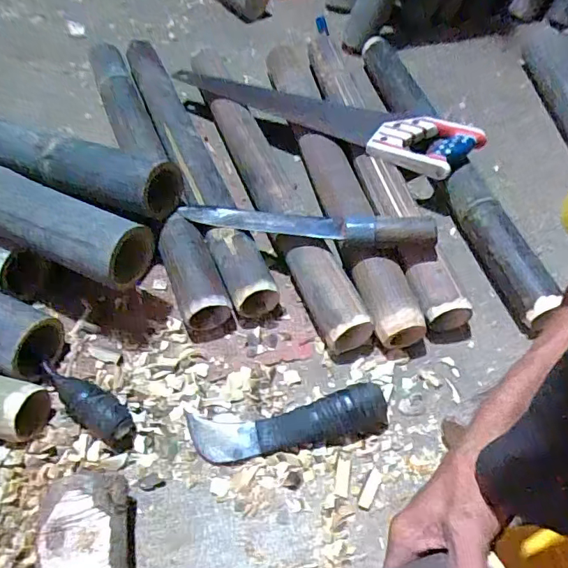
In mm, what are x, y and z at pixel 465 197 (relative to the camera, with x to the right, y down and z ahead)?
(246, -117, 656)

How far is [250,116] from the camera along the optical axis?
798 mm

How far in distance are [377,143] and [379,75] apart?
0.978 feet

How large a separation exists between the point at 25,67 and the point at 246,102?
0.493 m

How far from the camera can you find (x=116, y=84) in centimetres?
80.8

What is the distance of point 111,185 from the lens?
0.588 metres

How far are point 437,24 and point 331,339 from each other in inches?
31.40

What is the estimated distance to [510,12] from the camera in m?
0.959

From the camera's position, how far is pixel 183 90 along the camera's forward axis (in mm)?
868

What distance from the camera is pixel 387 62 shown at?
0.912 metres

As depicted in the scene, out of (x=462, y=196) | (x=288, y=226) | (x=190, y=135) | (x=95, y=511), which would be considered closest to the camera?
(x=95, y=511)

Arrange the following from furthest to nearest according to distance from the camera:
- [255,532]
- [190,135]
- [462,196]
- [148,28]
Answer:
[148,28], [190,135], [462,196], [255,532]

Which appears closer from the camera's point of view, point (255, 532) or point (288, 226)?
point (255, 532)

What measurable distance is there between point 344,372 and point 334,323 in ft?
0.208

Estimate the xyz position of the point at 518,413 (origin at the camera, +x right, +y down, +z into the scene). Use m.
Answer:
(0.138, 0.076, 0.283)

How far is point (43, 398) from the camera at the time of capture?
51.2 cm

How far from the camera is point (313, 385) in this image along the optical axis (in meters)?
0.549

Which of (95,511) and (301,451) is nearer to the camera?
(95,511)

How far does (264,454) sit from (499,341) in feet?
1.030

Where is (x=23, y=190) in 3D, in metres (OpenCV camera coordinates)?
(-0.286, -0.102, 0.530)

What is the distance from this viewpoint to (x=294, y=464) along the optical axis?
0.493m

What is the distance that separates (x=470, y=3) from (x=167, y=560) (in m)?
1.085

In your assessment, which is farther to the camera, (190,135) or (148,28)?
(148,28)
